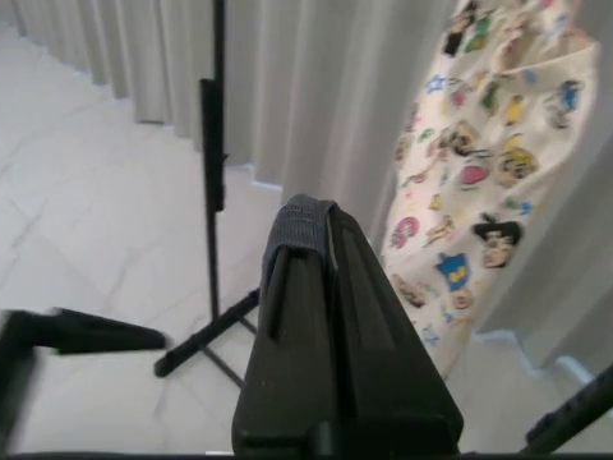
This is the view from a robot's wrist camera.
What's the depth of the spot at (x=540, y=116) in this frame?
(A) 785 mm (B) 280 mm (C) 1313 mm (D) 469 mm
B
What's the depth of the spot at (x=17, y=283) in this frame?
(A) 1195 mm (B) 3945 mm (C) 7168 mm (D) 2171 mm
A
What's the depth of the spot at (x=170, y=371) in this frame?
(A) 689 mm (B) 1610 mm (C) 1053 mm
C
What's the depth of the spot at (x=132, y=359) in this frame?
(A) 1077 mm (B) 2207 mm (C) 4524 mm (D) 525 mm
A
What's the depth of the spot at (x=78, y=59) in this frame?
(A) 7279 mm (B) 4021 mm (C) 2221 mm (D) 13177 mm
C
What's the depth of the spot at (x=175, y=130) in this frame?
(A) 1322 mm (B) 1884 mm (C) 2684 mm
B
